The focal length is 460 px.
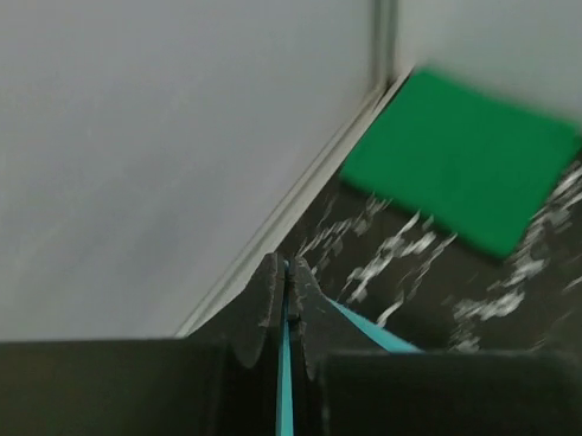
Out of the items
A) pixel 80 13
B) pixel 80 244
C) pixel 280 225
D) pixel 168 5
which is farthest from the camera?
pixel 280 225

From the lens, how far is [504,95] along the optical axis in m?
0.595

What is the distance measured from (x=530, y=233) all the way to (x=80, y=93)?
18.79 inches

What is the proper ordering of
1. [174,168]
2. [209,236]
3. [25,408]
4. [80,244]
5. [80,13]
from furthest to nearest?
[209,236], [174,168], [80,244], [80,13], [25,408]

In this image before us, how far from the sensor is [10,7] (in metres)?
0.246

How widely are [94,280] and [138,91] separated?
165 mm

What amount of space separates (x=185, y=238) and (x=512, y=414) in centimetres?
46.0

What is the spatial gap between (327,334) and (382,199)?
1.618 feet

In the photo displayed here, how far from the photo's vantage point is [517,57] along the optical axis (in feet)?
1.778

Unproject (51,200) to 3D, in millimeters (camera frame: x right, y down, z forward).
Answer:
(-168, -12, 324)

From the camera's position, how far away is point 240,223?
55.2cm

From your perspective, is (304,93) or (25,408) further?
(304,93)

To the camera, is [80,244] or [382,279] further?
[382,279]

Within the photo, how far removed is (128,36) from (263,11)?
14.8cm

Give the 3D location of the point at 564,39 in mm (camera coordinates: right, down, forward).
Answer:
(298, -194, 493)

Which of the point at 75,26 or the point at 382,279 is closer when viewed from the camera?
the point at 75,26

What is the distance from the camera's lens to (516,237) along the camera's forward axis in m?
0.504

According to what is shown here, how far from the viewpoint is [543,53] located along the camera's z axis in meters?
0.521

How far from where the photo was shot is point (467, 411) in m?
0.031

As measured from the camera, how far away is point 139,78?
0.337 meters

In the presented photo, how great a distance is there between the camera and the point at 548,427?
0.101 feet

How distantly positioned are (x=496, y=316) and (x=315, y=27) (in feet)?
1.186

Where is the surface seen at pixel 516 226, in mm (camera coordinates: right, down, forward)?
(251, 10, 510)
